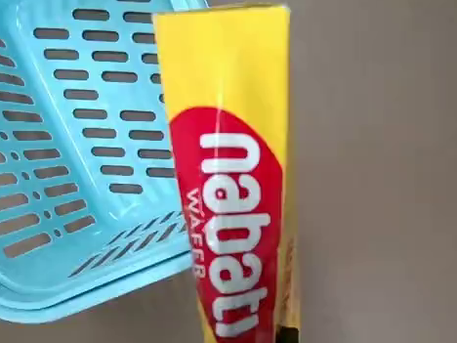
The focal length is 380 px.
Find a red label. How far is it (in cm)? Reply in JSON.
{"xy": [229, 175], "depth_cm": 8.4}
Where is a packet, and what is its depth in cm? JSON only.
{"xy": [226, 55], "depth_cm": 7.6}
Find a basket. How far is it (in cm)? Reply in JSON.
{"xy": [73, 224], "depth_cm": 37.4}
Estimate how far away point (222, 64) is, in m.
0.077
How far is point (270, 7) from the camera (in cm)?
7.5
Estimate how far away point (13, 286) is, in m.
0.275
